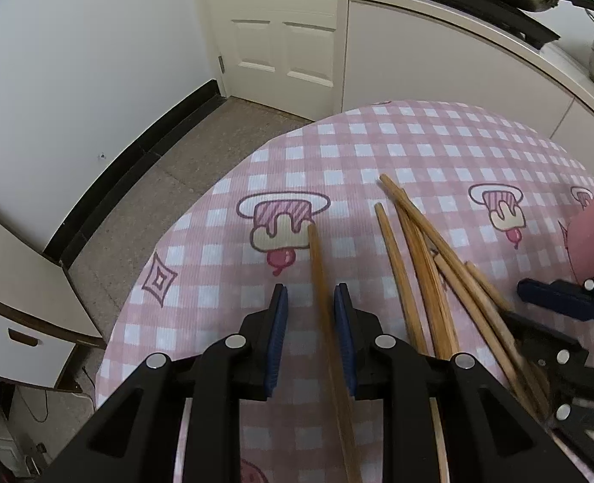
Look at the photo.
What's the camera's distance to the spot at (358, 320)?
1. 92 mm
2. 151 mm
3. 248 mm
1
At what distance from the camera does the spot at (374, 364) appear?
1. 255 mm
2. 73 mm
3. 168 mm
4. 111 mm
2
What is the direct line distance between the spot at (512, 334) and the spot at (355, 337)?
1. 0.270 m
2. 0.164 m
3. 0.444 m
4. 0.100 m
4
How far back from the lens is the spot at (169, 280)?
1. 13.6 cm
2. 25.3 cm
1
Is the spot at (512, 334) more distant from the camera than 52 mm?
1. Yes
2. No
1
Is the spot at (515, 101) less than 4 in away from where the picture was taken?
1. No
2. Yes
1
